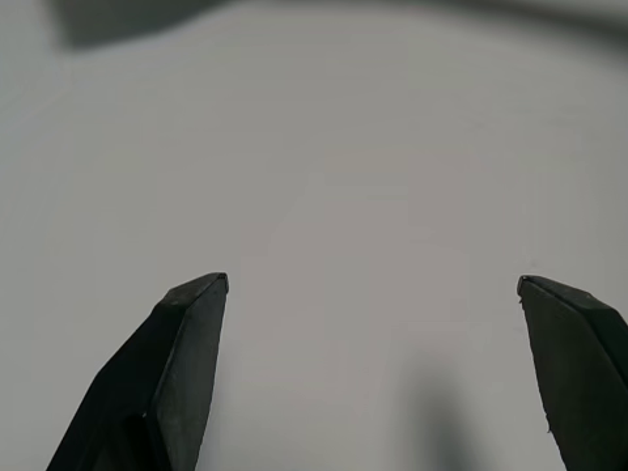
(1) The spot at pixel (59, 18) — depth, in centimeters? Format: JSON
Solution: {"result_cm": 37.5}
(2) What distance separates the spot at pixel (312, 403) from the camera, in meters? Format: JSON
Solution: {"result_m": 0.179}
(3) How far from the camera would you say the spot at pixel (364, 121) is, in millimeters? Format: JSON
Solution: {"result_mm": 288}
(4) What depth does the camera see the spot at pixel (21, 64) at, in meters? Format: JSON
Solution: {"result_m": 0.334}
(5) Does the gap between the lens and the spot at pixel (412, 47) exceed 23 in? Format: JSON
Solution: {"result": false}
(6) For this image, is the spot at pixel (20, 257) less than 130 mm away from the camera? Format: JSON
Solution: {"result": false}
